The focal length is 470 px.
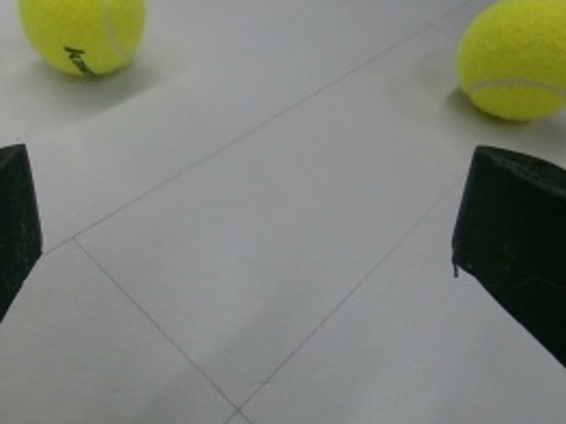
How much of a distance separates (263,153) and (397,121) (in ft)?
0.279

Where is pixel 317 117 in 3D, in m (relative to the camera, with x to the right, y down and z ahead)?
(0.018, -0.051, 0.258)

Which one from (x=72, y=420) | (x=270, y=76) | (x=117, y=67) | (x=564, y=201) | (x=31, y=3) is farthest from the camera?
(x=270, y=76)

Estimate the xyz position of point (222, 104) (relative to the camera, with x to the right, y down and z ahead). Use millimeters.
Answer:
(-33, -59, 251)

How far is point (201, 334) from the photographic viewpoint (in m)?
0.157

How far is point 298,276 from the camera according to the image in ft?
0.598

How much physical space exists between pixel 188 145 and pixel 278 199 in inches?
2.09

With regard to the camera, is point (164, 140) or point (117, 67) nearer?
point (164, 140)

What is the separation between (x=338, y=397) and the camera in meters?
0.153

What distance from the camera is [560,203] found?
74 millimetres

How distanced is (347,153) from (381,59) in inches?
4.30

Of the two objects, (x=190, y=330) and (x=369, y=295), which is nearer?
(x=190, y=330)

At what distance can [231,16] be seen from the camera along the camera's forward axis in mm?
326

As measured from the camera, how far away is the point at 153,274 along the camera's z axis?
0.169 m

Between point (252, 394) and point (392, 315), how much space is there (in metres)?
0.062

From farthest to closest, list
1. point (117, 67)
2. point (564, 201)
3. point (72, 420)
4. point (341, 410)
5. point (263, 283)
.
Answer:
point (117, 67), point (263, 283), point (341, 410), point (72, 420), point (564, 201)

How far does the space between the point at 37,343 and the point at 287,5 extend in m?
0.301

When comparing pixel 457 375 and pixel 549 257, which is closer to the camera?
pixel 549 257

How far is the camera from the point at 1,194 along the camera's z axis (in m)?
0.075

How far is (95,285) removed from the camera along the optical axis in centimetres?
16.1

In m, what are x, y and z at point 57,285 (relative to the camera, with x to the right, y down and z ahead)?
(-0.081, 0.026, 0.158)

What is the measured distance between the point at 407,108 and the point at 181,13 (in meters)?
0.166

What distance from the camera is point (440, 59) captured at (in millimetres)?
329
